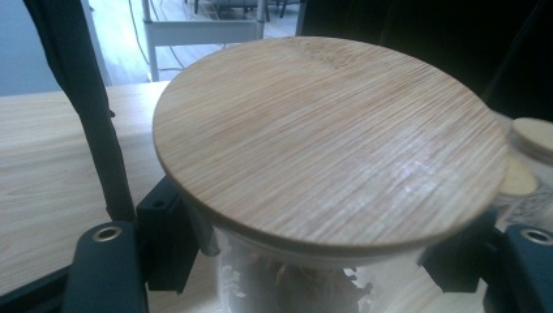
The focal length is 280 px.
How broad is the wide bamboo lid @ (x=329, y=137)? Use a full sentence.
To fit around the wide bamboo lid @ (x=329, y=137), the fingers should spread 7.6cm.

